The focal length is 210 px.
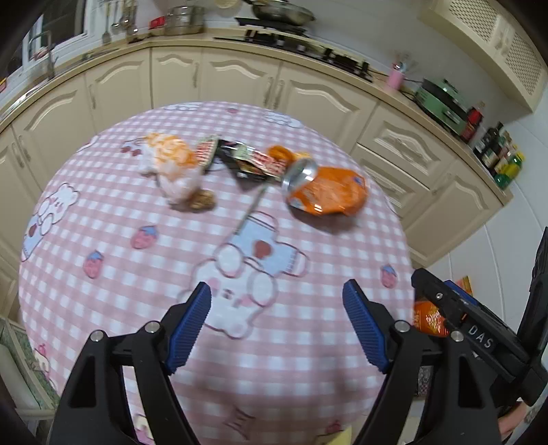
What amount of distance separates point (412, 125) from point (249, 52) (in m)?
0.715

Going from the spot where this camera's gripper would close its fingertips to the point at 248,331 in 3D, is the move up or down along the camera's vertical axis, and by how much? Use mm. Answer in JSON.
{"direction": "down", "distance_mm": 51}

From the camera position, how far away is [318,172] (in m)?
0.227

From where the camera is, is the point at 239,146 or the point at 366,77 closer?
the point at 239,146

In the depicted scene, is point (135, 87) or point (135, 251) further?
point (135, 87)

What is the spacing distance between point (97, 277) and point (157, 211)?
10.0cm

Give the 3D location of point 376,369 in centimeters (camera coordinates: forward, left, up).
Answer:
(15.8, -10.0, -14.1)

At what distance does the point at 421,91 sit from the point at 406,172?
45.9cm

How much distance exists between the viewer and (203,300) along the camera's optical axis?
10.2 cm

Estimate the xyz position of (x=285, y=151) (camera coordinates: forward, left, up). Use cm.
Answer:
(25.9, -1.3, 10.0)

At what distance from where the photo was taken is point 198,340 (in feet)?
0.485

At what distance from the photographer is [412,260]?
3.652 feet

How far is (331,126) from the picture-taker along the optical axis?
0.781 meters

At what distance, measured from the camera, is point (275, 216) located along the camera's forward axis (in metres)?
0.238

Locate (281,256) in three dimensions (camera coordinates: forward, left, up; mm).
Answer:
(211, -6, -27)

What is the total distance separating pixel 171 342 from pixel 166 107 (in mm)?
437

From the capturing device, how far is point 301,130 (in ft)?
1.200

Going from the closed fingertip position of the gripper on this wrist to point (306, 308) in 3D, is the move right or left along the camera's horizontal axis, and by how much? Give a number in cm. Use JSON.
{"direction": "right", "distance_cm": 2.8}

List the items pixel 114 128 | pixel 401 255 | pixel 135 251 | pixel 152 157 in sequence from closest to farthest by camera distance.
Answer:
pixel 135 251
pixel 152 157
pixel 401 255
pixel 114 128

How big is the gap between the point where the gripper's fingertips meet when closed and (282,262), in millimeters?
77

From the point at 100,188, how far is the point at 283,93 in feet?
2.591

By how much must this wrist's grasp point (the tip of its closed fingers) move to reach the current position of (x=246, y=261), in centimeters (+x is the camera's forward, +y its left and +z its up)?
(6.9, 2.8, 0.4)

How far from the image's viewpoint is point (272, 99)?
0.782 meters

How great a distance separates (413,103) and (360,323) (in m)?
1.092

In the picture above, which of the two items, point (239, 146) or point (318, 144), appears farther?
point (318, 144)

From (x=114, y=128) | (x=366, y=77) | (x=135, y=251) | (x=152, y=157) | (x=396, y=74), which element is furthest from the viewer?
(x=396, y=74)

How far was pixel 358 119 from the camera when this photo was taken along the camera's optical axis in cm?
70.7
